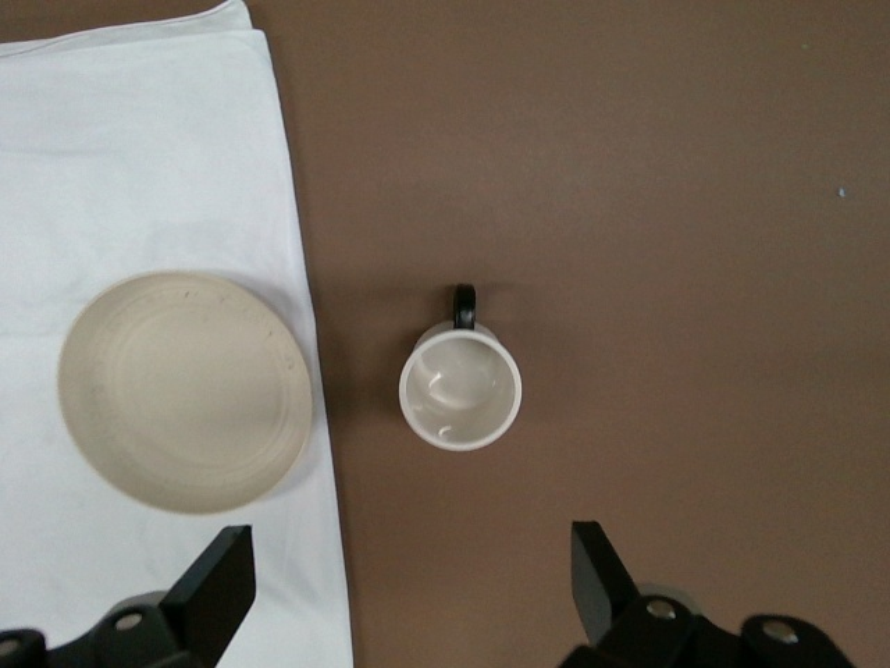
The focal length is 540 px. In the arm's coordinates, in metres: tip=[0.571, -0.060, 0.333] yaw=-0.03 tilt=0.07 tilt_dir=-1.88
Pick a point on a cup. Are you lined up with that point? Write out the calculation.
Cup: pixel (462, 382)
Going straight down, the gripper lands at: (439, 335)
Error right in the image ≈ 0.020 m
Error up in the image ≈ -0.044 m
Image right, in the arm's axes = (cos(yaw), sin(yaw)) = (cos(-0.03), sin(-0.03)) = (1.000, -0.030)
Image up, in the arm's axes = (-sin(yaw), cos(yaw)) = (0.030, 1.000)
Move = error right * image right + error up * image up = 0.020 * (1.000, -0.030) + (-0.044) * (0.030, 1.000) = (0.019, -0.045) m
Goal = tip + move = (0.571, -0.060) + (0.019, -0.045) = (0.590, -0.105) m
Distance to move = sqrt(0.019^2 + (-0.045)^2) = 0.049 m
Lined up (within 0.02 m)? 0.049 >= 0.02, so no
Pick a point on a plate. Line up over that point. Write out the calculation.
Plate: pixel (187, 388)
Going straight down, the gripper lands at: (439, 335)
Error right in the image ≈ -0.237 m
Error up in the image ≈ -0.046 m
Image right, in the arm's axes = (cos(yaw), sin(yaw)) = (cos(-0.03), sin(-0.03)) = (1.000, -0.030)
Image up, in the arm's axes = (-sin(yaw), cos(yaw)) = (0.030, 1.000)
Move = error right * image right + error up * image up = -0.237 * (1.000, -0.030) + (-0.046) * (0.030, 1.000) = (-0.238, -0.039) m
Goal = tip + move = (0.571, -0.060) + (-0.238, -0.039) = (0.333, -0.099) m
Distance to move = sqrt((-0.238)^2 + (-0.039)^2) = 0.241 m
Lined up before the move (within 0.02 m)? 0.241 >= 0.02, so no
